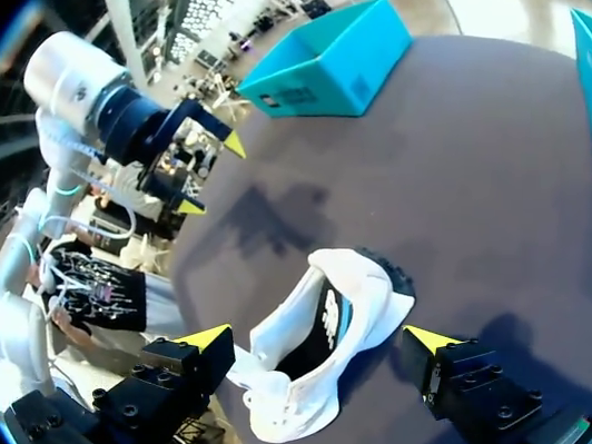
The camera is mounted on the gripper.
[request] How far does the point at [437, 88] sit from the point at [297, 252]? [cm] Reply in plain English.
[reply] About 37.7 centimeters, straight-line.
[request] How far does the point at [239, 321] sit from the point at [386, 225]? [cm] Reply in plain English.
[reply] About 31.5 centimeters, straight-line.
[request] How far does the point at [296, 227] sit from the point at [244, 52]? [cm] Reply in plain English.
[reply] About 684.1 centimeters, straight-line.
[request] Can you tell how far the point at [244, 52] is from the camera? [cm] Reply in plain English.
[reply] 513.0 centimeters, roughly.
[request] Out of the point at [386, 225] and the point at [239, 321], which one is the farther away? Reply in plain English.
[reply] The point at [239, 321], by depth.
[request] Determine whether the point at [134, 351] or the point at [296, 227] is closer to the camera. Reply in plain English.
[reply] Closer: the point at [296, 227]
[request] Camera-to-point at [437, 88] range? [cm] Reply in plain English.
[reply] I'd estimate 30.3 centimeters.
